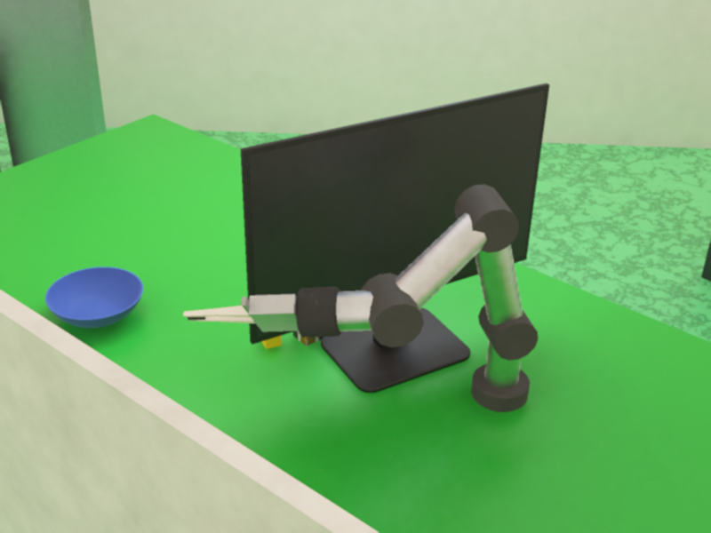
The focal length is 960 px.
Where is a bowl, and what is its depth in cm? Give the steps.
Location: (94, 296)
Endpoints: (45, 297), (140, 297)
Size in pixels = 140 - 45 = 95 px
True size ≈ 16.4 cm
Depth = focal length · true size / size in pixels = 960 · 16.4 / 95 = 165.7 cm
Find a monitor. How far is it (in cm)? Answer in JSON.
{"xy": [385, 212], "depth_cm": 149.0}
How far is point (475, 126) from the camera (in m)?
1.499
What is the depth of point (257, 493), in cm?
69.1
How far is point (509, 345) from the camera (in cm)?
145.8
